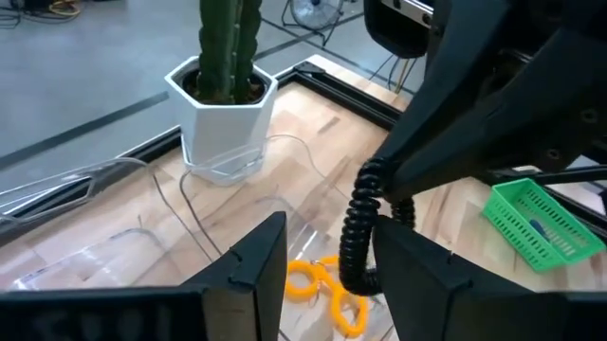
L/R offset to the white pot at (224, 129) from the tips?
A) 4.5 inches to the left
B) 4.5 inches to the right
A
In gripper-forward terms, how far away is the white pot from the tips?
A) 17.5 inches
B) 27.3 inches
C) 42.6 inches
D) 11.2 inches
D
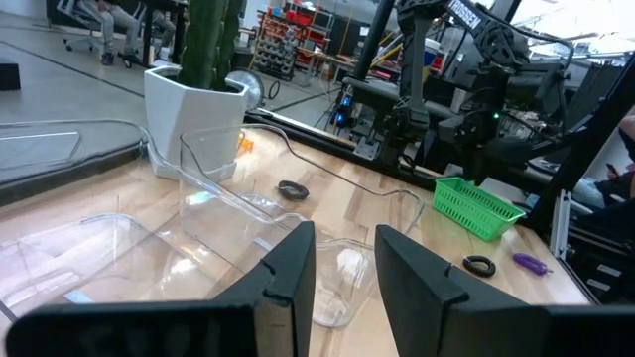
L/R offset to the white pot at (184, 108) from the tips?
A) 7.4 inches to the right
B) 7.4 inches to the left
B
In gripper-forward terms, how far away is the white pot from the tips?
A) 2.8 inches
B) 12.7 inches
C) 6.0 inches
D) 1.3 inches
B
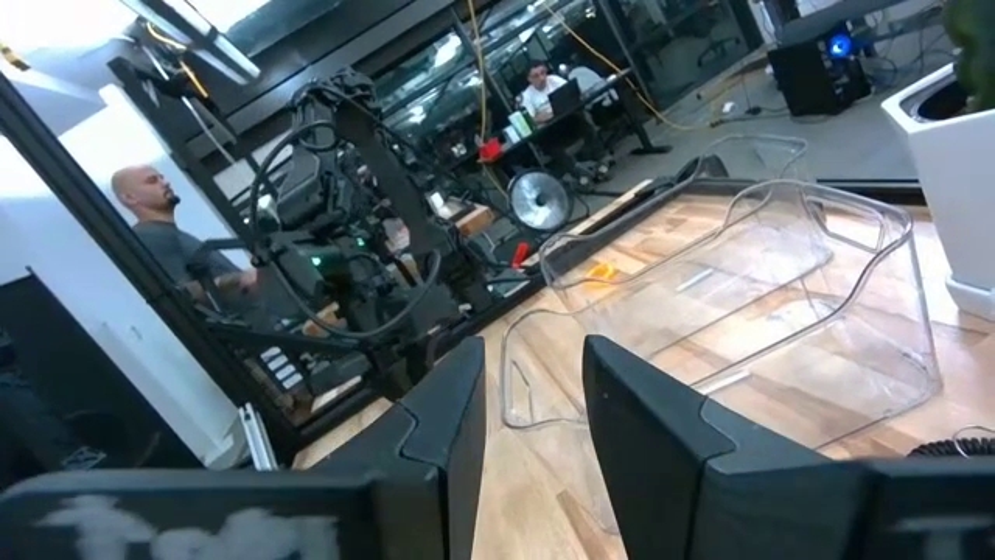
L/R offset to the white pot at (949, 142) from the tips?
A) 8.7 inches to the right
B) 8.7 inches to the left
A
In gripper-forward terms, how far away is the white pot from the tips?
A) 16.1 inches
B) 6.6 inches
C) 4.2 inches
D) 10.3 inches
B
